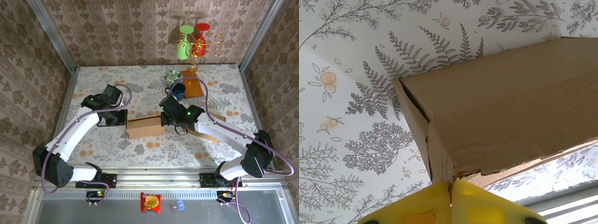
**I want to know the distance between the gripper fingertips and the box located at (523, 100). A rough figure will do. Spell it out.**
six centimetres

